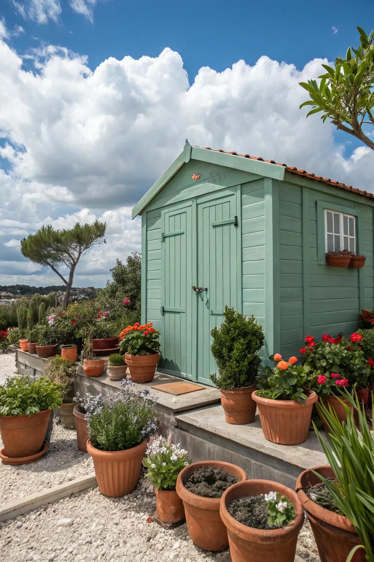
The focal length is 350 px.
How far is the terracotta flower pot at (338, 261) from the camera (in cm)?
466.4
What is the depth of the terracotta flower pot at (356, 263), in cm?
500.4
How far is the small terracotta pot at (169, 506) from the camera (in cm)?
279.5
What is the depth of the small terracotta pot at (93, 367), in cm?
527.3
